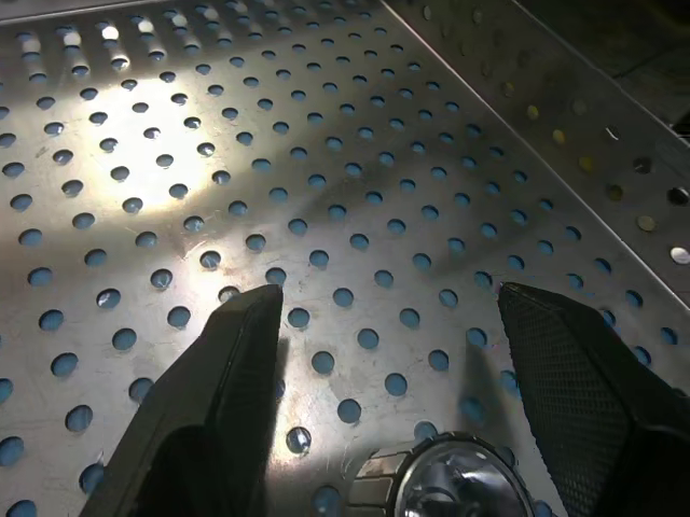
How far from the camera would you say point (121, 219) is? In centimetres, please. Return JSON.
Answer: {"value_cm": 13.8}
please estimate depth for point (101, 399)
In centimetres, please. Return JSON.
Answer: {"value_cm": 10.8}
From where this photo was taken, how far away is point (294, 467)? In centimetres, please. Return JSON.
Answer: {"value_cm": 10.5}
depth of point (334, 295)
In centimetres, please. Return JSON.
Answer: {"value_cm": 13.4}
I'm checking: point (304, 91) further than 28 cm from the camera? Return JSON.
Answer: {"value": false}
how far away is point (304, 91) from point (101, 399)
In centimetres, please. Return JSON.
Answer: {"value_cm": 13.8}
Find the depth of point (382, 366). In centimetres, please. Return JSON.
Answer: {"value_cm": 12.3}
